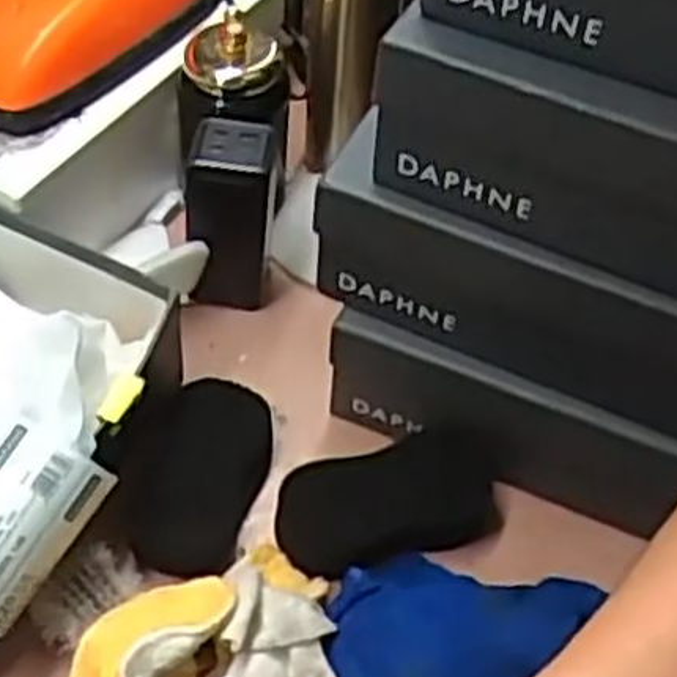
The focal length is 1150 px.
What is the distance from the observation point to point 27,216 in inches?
28.11

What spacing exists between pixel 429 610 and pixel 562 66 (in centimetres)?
29.2

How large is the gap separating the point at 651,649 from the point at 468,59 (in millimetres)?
278

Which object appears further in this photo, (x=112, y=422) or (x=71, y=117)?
(x=71, y=117)

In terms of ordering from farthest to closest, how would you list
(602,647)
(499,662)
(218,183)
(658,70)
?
(218,183)
(499,662)
(658,70)
(602,647)

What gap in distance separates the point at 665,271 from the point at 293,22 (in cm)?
45.2

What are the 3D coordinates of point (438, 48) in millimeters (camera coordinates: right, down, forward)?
(46, -136, 546)

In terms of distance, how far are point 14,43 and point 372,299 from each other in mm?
284

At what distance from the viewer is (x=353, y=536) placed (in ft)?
2.309

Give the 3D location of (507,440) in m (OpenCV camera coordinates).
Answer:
(0.099, 0.060, 0.695)

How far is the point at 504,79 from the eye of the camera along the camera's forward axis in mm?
545

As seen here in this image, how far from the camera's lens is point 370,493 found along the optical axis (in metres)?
0.705

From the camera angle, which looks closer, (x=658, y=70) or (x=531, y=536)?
(x=658, y=70)

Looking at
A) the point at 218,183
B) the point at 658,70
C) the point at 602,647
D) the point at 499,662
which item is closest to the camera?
the point at 602,647

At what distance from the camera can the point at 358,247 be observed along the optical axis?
65.0 centimetres

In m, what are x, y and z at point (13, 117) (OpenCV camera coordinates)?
(-0.209, -0.142, 0.725)

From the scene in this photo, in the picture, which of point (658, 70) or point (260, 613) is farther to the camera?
point (260, 613)

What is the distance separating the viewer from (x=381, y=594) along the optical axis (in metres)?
0.654

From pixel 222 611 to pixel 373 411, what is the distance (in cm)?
17.8

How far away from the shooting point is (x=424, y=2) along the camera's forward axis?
0.553 m

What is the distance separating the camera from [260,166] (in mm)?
709

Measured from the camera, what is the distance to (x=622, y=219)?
22.16 inches

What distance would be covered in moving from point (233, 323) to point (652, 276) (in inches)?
12.46
